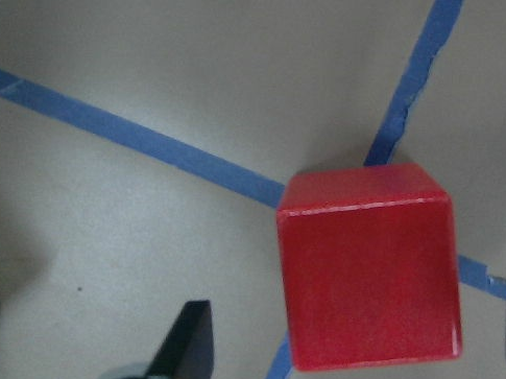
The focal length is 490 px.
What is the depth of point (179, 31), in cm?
17.8
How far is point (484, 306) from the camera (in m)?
0.19
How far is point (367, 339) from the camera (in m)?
0.14
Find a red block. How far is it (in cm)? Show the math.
Pixel: (367, 233)
Edges: (283, 275), (456, 258)
Size in the image = √((456 − 283)² + (275 − 258)²) = 174 px
Real size ≈ 4.8 cm
Distance = focal length × real size / size in the image = 490 × 4.8 / 174 = 13.5 cm
